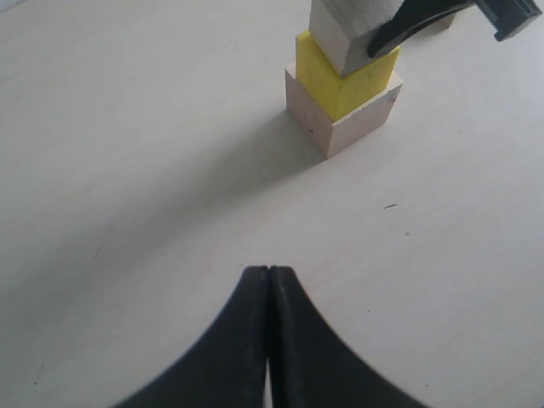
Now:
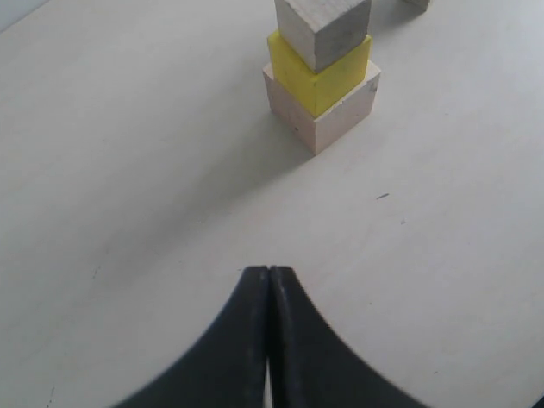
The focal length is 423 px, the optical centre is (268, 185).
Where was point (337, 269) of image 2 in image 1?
[338, 274]
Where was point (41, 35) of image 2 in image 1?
[62, 9]
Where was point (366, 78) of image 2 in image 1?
[388, 87]
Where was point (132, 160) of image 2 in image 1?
[142, 144]
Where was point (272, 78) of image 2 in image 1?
[294, 77]
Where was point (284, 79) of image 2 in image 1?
[307, 80]
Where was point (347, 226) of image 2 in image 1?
[352, 232]
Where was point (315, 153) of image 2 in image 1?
[327, 157]
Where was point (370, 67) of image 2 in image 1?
[393, 77]
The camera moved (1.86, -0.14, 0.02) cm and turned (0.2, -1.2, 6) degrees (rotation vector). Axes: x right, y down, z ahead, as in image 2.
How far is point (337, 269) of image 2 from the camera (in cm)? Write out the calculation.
Match in image 1: (338, 274)
Lens distortion: small
Corrected for the turn = (338, 274) rotated by (-0.2, 1.2, -6) degrees = (356, 268)
Disparity in x = 356 - 337 = 19 px
Pixels from centre = 356 - 268 = 88 px
Depth = (focal length * move right - pixels from centre * move ahead) / disparity = (423 * 1.86 - 88 * 0.02) / 19 = (786.78 - 1.76) / 19 = 785.02 / 19 = 41.3 cm
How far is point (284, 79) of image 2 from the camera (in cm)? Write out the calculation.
Match in image 1: (307, 80)
Lens distortion: small
Corrected for the turn = (307, 80) rotated by (-0.2, 1.2, -6) degrees = (305, 77)
Disparity in x = 305 - 284 = 21 px
Pixels from centre = 305 - 268 = 37 px
Depth = (focal length * move right - pixels from centre * move ahead) / disparity = (423 * 1.86 - 37 * 0.02) / 21 = (786.78 - 0.74) / 21 = 786.04 / 21 = 37.4 cm
